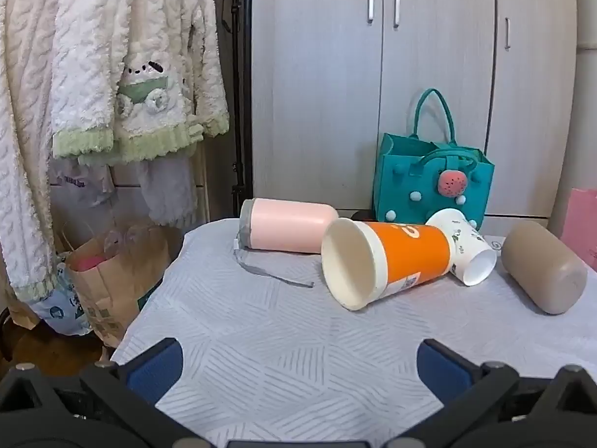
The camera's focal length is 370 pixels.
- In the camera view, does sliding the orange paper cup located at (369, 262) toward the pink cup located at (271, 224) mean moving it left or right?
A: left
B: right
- A: left
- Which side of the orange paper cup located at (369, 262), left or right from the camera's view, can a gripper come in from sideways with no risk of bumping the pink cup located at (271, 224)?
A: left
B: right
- B: right
